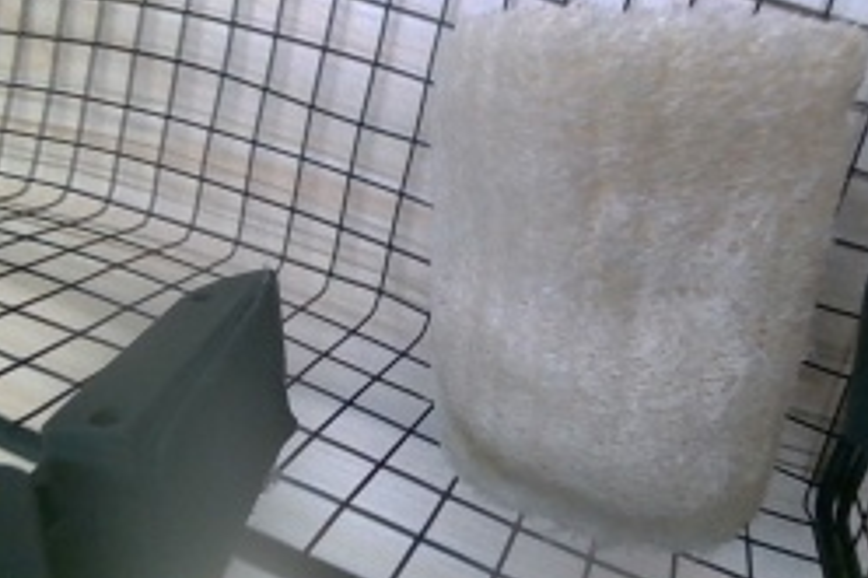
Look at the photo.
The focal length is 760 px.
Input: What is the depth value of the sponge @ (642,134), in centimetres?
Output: 9.5 cm.
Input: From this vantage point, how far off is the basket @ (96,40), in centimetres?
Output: 19.4 cm.
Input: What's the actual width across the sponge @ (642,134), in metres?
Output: 0.055 m.
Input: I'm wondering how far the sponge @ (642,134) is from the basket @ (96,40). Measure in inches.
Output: 6.4 in.
